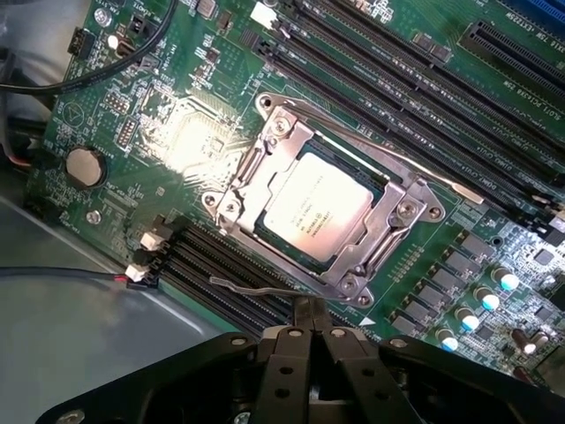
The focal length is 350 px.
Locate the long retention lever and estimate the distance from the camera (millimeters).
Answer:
[403, 158], 156 millimeters

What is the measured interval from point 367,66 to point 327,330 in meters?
0.109

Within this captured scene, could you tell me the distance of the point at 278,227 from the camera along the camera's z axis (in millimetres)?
168

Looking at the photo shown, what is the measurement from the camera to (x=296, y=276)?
0.180 meters

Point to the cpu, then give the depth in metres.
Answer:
[319,209], 0.162 metres

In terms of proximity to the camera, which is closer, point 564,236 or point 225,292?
point 564,236

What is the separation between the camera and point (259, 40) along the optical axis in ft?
0.455

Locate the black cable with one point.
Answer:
(87, 79)

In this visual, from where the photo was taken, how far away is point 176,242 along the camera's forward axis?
180 millimetres

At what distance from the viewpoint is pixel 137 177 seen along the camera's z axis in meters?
0.182

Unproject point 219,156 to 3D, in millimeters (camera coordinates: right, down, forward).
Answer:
(-31, -29, 172)

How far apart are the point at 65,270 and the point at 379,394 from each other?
160mm

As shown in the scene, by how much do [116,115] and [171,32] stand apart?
0.050 metres

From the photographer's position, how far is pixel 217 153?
172mm

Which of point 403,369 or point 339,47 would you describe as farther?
point 339,47

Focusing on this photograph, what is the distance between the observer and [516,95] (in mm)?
145

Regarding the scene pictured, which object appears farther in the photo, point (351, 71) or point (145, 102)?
point (145, 102)

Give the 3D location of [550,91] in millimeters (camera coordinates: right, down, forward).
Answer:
(108, -50, 138)

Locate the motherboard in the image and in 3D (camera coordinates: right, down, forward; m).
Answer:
(115, 208), at (-0.091, -0.004, 0.189)

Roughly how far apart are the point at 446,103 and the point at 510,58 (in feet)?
0.087

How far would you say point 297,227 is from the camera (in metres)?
0.167
